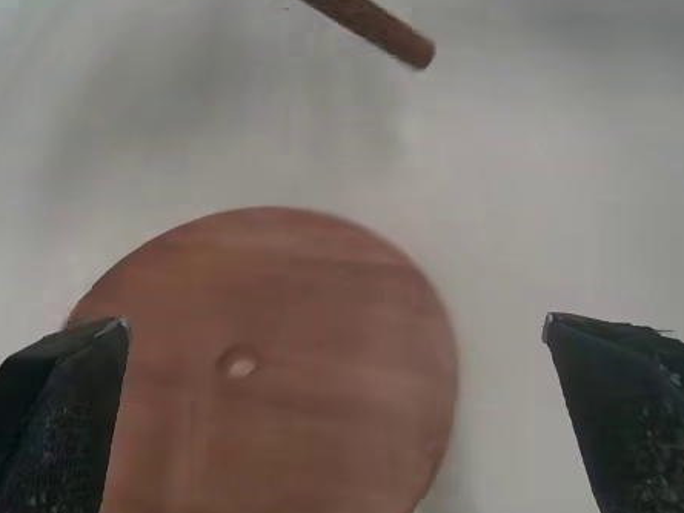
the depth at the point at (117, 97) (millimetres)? It's about 326mm away.
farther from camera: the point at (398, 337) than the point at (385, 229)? No.
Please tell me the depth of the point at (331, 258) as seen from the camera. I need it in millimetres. It's roughly 231mm from the lens.
